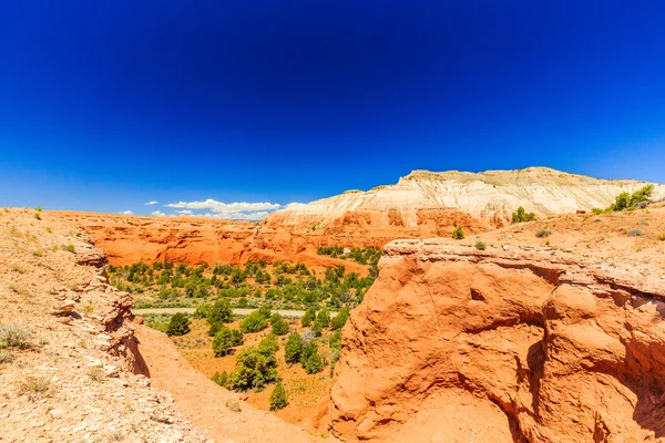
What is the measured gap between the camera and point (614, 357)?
8039 millimetres

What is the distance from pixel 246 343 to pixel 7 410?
24861 mm

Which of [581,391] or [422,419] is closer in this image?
[581,391]

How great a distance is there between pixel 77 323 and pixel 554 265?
1446cm

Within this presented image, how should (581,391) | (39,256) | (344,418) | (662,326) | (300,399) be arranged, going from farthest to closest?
(300,399)
(344,418)
(39,256)
(581,391)
(662,326)

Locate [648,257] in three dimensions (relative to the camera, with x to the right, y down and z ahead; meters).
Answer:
(9.63, 1.10, 9.22)

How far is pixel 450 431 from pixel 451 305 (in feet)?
15.0

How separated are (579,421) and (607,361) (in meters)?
1.89

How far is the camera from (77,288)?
32.3 feet

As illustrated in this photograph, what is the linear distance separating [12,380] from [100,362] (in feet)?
5.94

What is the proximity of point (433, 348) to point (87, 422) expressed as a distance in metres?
10.8

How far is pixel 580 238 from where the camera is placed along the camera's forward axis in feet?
39.3

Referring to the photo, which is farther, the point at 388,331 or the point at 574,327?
the point at 388,331

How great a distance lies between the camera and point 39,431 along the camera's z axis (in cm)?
428

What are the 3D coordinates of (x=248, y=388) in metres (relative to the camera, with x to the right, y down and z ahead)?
(-5.65, 11.26, 20.45)

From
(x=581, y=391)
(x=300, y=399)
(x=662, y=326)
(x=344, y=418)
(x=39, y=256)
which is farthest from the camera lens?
(x=300, y=399)

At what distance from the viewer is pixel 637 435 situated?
7.13 metres

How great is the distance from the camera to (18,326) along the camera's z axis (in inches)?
254

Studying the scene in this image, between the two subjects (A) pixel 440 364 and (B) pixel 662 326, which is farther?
(A) pixel 440 364

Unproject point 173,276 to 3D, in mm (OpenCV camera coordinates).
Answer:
(-28535, 9843, 54375)

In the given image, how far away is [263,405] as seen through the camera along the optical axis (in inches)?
713

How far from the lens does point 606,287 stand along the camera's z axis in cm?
855

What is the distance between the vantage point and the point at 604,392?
812 cm
